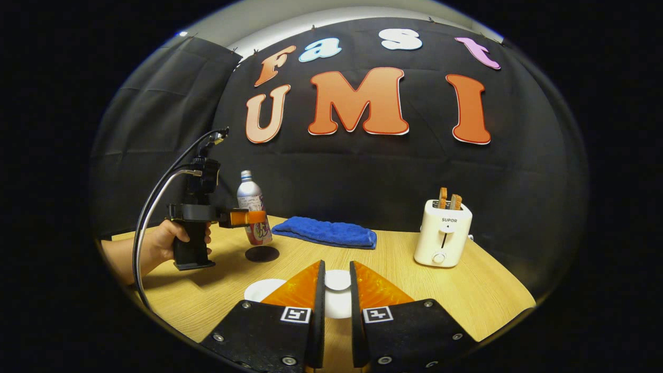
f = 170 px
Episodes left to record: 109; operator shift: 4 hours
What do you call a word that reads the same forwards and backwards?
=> A word that reads the same in both directions is called a palindrome.
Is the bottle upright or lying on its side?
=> Upright
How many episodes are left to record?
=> 109 episodes
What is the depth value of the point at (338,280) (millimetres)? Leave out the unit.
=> 114
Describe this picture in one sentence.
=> A gripper with orange-tipped jaws faces a wooden table holding a bottle, a blue cloth and a white toaster, while a hand on the left holds another gripper in front of a black backdrop with colourful letters.
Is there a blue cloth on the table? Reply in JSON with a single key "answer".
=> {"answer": "yes"}
